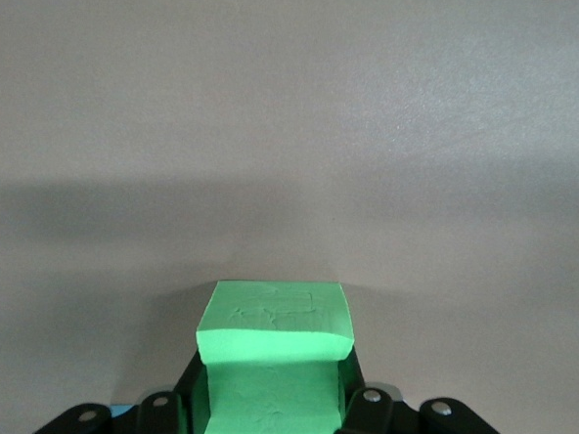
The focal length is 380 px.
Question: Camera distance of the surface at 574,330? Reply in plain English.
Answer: The surface at 574,330 lies at roughly 19.6 cm from the camera.

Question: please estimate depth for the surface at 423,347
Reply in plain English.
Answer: The camera sees the surface at 423,347 at a depth of 19.9 cm.

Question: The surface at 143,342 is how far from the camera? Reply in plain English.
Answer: The depth at the surface at 143,342 is 20.1 cm.

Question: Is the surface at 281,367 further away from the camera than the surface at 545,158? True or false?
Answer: False

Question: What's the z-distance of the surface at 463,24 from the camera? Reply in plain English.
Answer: The camera sees the surface at 463,24 at a depth of 17.5 cm.

